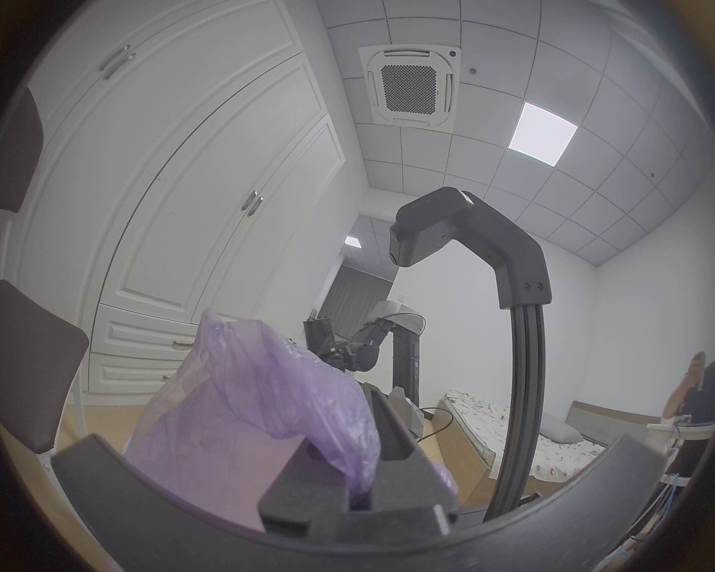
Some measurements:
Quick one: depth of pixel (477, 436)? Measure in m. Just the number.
0.94

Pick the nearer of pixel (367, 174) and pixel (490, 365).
pixel (490, 365)

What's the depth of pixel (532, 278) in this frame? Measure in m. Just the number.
0.18

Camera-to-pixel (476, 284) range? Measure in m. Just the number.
2.26

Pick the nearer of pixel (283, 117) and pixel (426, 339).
pixel (283, 117)

